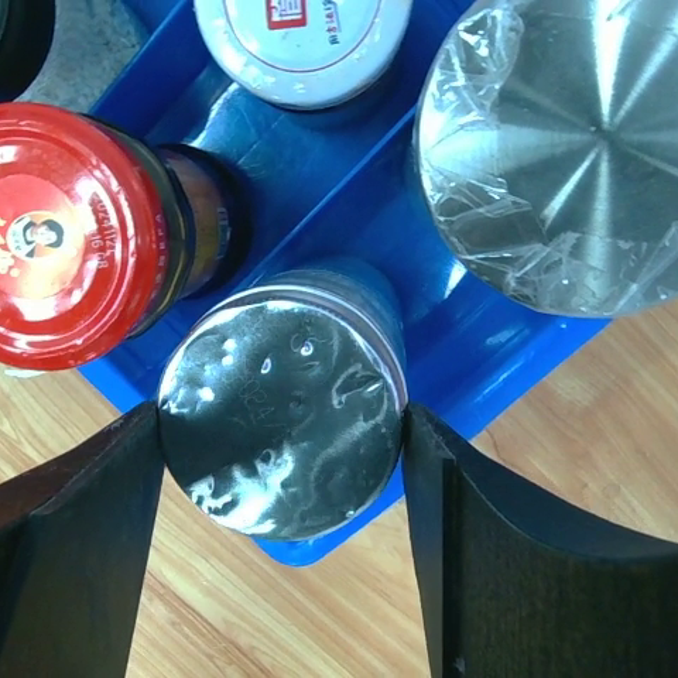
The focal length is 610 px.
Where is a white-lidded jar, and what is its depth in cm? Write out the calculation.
Pixel: (307, 50)
Opposite edges: (212, 55), (394, 55)
Size in the image = 394 − 212 = 182 px
Real size ≈ 5.1 cm
Distance = focal length × real size / size in the image = 610 × 5.1 / 182 = 17.1 cm
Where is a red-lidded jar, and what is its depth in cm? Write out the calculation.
Pixel: (69, 222)
Opposite edges: (23, 368), (99, 123)
Size in the image = √((99 − 23)² + (368 − 123)²) = 257 px
Real size ≈ 6.4 cm
Distance = focal length × real size / size in the image = 610 × 6.4 / 257 = 15.2 cm
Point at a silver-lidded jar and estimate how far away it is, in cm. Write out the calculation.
Pixel: (281, 399)
Opposite edges: (272, 278), (294, 540)
Size in the image = √((294 − 272)² + (540 − 278)²) = 263 px
Real size ≈ 5.8 cm
Distance = focal length × real size / size in the image = 610 × 5.8 / 263 = 13.5 cm
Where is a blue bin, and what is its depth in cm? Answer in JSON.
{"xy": [319, 161], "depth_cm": 26.8}
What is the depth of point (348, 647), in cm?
32.5
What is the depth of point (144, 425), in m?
0.124
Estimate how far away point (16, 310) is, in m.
0.150
